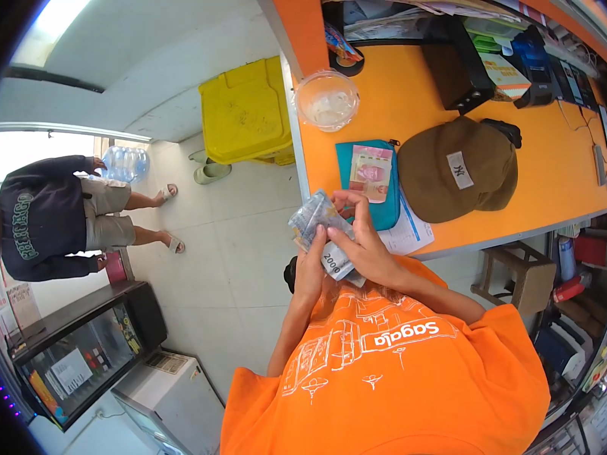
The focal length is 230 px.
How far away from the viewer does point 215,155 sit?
78.4 centimetres

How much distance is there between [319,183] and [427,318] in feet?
0.914

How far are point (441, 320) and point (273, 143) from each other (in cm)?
71.0

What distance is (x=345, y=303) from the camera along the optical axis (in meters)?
0.282

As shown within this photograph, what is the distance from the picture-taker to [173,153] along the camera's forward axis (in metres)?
1.439

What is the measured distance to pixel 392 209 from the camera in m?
0.371

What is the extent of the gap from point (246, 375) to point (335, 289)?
20.9cm

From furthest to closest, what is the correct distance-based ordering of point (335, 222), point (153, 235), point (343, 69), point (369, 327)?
point (153, 235), point (343, 69), point (335, 222), point (369, 327)

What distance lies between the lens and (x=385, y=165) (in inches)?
13.80

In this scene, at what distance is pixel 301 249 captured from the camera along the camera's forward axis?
306 millimetres

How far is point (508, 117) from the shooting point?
0.286m

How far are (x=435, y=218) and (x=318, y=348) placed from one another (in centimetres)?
30.2

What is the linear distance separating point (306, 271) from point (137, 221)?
181.3 centimetres

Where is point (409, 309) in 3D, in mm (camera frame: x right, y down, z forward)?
(129, 102, 253)

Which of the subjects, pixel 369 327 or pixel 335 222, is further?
pixel 335 222

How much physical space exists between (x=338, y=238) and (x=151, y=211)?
1748mm

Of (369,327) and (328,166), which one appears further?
(328,166)

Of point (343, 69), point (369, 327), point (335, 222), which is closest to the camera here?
point (369, 327)

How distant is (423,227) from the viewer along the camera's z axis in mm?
381

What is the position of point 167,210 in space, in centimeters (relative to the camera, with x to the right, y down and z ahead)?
(-101.9, -12.2, 151.3)

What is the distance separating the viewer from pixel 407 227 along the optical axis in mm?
386

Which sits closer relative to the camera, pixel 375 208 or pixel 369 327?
pixel 369 327

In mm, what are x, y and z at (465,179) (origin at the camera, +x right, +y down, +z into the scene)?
(257, -79, 301)
